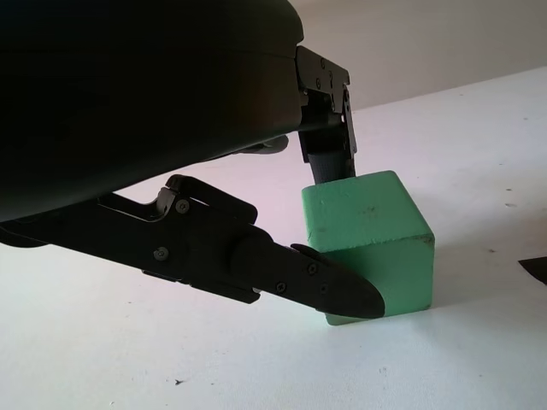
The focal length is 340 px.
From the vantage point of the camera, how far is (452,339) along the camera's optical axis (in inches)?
4.86

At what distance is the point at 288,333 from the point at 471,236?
0.104m

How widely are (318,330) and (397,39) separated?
0.427 m

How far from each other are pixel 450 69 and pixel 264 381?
1.502ft

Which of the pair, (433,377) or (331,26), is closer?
(433,377)

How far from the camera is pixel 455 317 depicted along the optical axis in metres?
0.131

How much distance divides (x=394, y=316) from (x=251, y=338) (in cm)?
6.1

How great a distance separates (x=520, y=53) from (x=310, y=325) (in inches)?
18.36

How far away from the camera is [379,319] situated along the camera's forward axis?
13.7cm

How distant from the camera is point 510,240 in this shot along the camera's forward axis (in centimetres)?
15.9

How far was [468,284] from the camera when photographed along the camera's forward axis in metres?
0.143

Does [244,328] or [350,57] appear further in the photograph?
[350,57]

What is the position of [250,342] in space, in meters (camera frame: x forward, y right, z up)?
(0.143, -0.009, -0.060)

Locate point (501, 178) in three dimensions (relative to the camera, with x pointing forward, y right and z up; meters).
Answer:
(0.204, 0.140, 0.014)

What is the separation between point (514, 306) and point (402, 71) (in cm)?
39.4

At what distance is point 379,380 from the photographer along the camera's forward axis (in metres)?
0.117

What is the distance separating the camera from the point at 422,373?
0.380ft

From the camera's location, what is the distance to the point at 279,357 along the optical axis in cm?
13.3

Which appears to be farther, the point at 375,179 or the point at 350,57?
the point at 350,57

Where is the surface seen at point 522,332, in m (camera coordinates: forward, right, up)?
(0.119, 0.090, -0.047)

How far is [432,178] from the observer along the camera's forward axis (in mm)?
221
